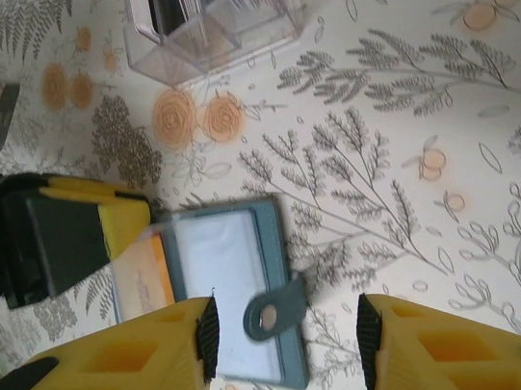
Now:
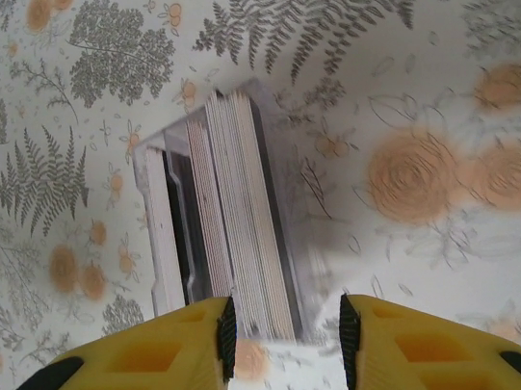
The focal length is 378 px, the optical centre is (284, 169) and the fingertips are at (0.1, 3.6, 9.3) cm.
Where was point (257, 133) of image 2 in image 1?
out of view
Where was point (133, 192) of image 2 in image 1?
out of view
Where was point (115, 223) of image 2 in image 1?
[98, 25]
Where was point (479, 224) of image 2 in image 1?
out of view
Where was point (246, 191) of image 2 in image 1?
out of view
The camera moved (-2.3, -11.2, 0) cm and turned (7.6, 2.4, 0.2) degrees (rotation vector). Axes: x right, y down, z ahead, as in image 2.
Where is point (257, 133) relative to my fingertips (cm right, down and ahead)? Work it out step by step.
Match in image 1: out of view, so can't triangulate
Depth by eye ≈ 13.7 cm
Right of the camera = (x - centre x) · depth / focal length = (257 - 284) · 13.7 / 378 = -1.0 cm
Down from the camera = (y - centre y) · depth / focal length = (133 - 169) · 13.7 / 378 = -1.3 cm
From the fingertips = (right, down, depth) - fingertips = (-1.0, -1.3, 13.7) - (0.1, 3.6, 9.3) = (-1.1, -4.9, 4.4) cm
Would closing now pinch that exact spot? no
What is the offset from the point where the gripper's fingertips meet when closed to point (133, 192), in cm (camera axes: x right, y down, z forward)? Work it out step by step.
Match in image 1: out of view, so can't triangulate
Depth by eye ≈ 27.5 cm
Right of the camera = (x - centre x) · depth / focal length = (133 - 284) · 27.5 / 378 = -11.0 cm
Down from the camera = (y - centre y) · depth / focal length = (192 - 169) · 27.5 / 378 = 1.7 cm
From the fingertips = (right, down, depth) - fingertips = (-11.0, 1.7, 27.5) - (0.1, 3.6, 9.3) = (-11.1, -1.9, 18.2) cm
Would closing now pinch that exact spot? no
